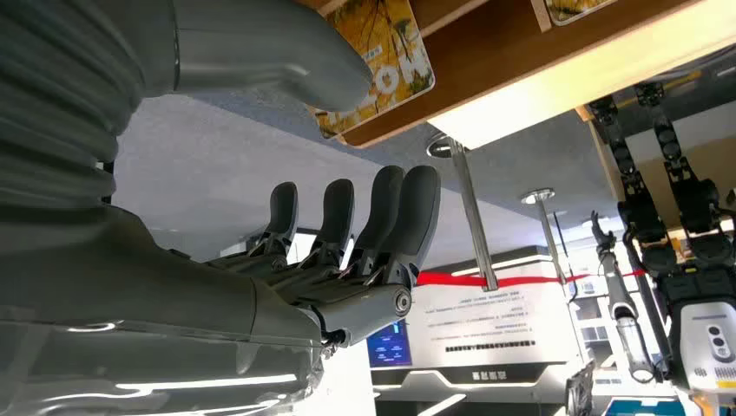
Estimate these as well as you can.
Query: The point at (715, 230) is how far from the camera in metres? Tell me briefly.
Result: 1.53 meters.
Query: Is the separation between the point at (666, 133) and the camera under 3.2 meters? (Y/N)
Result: Y
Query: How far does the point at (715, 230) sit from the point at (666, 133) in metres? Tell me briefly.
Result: About 0.45 meters.
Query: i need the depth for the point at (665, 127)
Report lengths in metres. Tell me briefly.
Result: About 1.64 meters.
